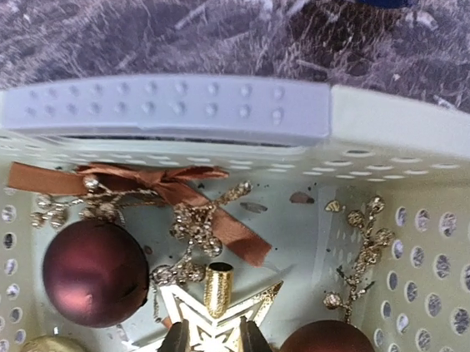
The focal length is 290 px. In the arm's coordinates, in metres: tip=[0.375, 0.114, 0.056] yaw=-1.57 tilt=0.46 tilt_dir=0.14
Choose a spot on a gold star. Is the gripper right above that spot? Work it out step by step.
Gold star: pixel (214, 337)
Where the gripper would land: (219, 299)
Gap right in the picture ≈ -0.003 m
Gap up in the picture ≈ -0.024 m
Picture right, in the arm's axes = (cos(yaw), sin(yaw)) = (cos(-1.57), sin(-1.57)) = (0.001, -1.000)
Picture up, in the arm's axes = (-sin(yaw), cos(yaw)) = (1.000, 0.001)
Move = gap right × picture right + gap up × picture up = -0.003 × (0.001, -1.000) + (-0.024) × (1.000, 0.001) = (-0.024, 0.003) m
New position = tip + move = (0.375, 0.114) + (-0.024, 0.003) = (0.351, 0.117) m
Length of the move = √((-0.024)² + 0.003²) = 0.024 m
Lined up (within 0.02 m)? 0.024 ≥ 0.02, so no
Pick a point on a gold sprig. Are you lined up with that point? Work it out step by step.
Gold sprig: pixel (381, 240)
Where the gripper would land: (219, 299)
Gap right in the picture ≈ 0.077 m
Gap up in the picture ≈ 0.028 m
Picture right, in the arm's axes = (cos(yaw), sin(yaw)) = (cos(-1.57), sin(-1.57)) = (0.001, -1.000)
Picture up, in the arm's axes = (-sin(yaw), cos(yaw)) = (1.000, 0.001)
Move = gap right × picture right + gap up × picture up = 0.077 × (0.001, -1.000) + 0.028 × (1.000, 0.001) = (0.028, -0.077) m
New position = tip + move = (0.375, 0.114) + (0.028, -0.077) = (0.403, 0.037) m
Length of the move = √(0.028² + (-0.077)²) = 0.082 m
Lined up (within 0.02 m)? 0.082 ≥ 0.02, so no
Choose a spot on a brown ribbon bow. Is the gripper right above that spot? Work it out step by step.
Brown ribbon bow: pixel (169, 183)
Where the gripper would land: (219, 299)
Gap right in the picture ≈ -0.024 m
Gap up in the picture ≈ 0.055 m
Picture right, in the arm's axes = (cos(yaw), sin(yaw)) = (cos(-1.57), sin(-1.57)) = (0.001, -1.000)
Picture up, in the arm's axes = (-sin(yaw), cos(yaw)) = (1.000, 0.001)
Move = gap right × picture right + gap up × picture up = -0.024 × (0.001, -1.000) + 0.055 × (1.000, 0.001) = (0.055, 0.024) m
New position = tip + move = (0.375, 0.114) + (0.055, 0.024) = (0.430, 0.138) m
Length of the move = √(0.055² + 0.024²) = 0.060 m
Lined up (within 0.02 m)? 0.060 ≥ 0.02, so no
